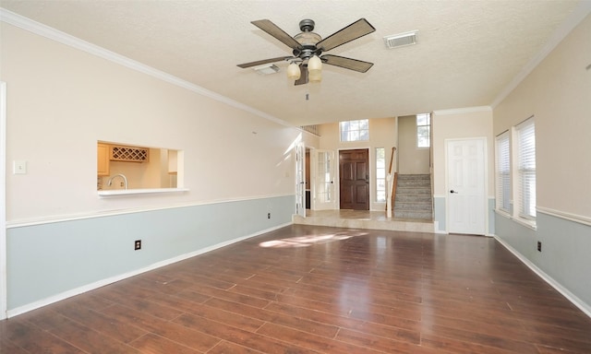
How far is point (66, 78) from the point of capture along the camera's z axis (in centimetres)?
269

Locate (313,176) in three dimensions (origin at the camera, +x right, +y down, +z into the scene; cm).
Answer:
(55, -1, 822)

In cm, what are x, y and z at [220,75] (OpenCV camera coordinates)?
(-102, -139, 366)

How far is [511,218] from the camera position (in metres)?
4.25

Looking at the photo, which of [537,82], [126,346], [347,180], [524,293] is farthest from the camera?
[347,180]

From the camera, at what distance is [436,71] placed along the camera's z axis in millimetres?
3562

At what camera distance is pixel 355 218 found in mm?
6730

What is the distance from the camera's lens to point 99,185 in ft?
14.9

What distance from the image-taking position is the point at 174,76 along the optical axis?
12.2 ft

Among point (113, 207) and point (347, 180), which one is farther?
point (347, 180)

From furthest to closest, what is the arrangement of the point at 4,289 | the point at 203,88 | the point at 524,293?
the point at 203,88 → the point at 524,293 → the point at 4,289

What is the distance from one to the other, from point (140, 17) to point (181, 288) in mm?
2668

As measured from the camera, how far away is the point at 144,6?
225 cm

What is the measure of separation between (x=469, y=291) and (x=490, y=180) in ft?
11.0

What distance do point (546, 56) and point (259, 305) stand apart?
4041 millimetres

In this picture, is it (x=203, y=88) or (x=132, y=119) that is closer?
(x=132, y=119)

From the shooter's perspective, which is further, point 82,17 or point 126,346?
point 82,17

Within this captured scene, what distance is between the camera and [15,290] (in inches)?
91.6

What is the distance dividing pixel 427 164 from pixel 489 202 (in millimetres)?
3429

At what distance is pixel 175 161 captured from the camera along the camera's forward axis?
4.04m

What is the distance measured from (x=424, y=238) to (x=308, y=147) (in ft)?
13.4

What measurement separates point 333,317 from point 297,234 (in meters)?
3.42

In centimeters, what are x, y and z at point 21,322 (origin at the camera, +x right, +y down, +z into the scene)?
(-224, 119, 221)
